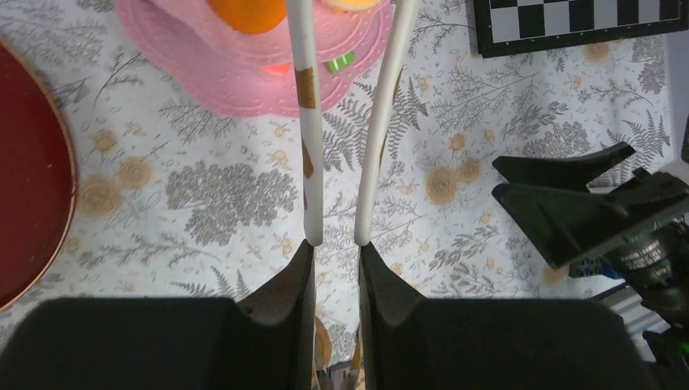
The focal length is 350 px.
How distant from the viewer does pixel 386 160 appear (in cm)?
40.2

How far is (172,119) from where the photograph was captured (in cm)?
34.1

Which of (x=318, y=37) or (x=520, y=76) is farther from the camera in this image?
(x=520, y=76)

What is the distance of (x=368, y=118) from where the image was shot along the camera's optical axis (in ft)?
1.279

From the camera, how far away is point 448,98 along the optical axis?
41.0 cm

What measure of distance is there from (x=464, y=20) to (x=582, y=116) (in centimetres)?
21.0

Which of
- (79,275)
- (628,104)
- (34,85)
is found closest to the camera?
(34,85)

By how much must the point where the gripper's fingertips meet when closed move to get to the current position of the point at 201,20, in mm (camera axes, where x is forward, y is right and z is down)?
(85, -96, -139)

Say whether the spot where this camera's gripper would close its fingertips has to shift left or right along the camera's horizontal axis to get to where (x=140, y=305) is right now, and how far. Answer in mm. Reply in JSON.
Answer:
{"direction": "left", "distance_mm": 18}

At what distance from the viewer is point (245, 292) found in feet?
1.259

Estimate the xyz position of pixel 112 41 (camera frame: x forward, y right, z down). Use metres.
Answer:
(0.319, -0.216, -0.145)

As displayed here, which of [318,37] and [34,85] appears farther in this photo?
[34,85]

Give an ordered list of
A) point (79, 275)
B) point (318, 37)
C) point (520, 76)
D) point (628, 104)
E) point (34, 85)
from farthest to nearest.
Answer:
1. point (628, 104)
2. point (520, 76)
3. point (79, 275)
4. point (34, 85)
5. point (318, 37)

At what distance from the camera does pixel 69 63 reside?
31.4 cm

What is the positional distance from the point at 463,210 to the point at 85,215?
411 millimetres

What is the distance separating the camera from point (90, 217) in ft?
1.099

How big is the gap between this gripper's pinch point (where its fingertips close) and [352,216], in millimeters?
252

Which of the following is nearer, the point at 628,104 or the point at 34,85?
the point at 34,85

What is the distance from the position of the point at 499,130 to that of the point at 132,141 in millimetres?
410

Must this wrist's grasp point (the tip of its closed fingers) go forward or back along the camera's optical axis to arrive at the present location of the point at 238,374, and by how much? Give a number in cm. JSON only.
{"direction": "back", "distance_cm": 10.3}

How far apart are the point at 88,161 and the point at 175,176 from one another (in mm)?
77

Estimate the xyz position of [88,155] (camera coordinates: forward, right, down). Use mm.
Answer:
(327, -245, -41)

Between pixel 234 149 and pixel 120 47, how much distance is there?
0.136 meters

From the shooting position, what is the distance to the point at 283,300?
0.081 meters

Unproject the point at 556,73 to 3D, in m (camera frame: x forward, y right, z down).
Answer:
(0.442, 0.269, -0.160)

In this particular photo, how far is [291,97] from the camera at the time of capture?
35.7 cm

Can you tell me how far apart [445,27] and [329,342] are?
390 millimetres
